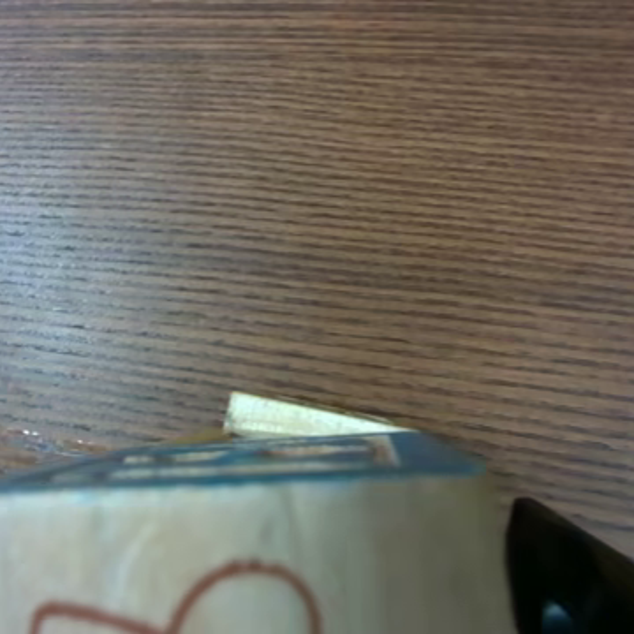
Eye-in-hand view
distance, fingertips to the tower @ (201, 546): 39 millimetres
